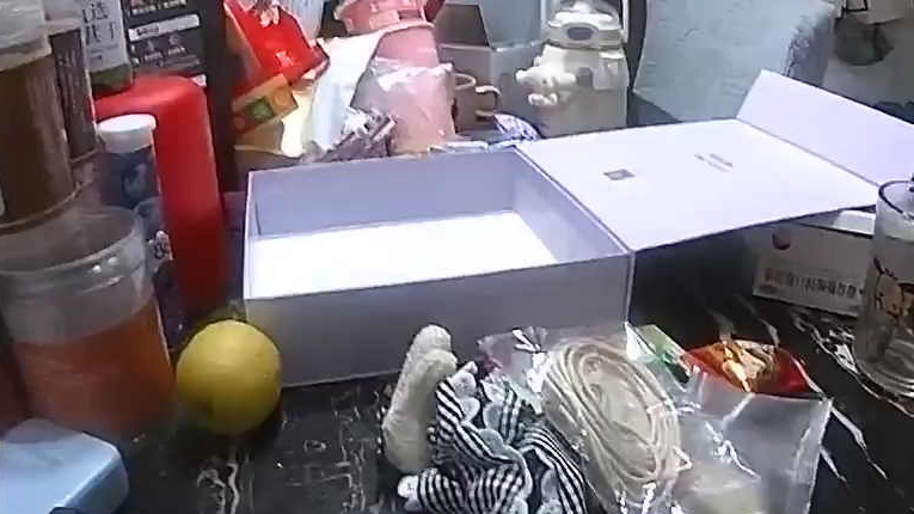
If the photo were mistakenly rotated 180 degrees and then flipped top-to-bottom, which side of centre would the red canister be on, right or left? Right
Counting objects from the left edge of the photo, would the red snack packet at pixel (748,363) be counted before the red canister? No
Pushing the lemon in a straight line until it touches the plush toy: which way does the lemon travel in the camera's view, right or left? Right
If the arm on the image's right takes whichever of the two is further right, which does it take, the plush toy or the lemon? The plush toy
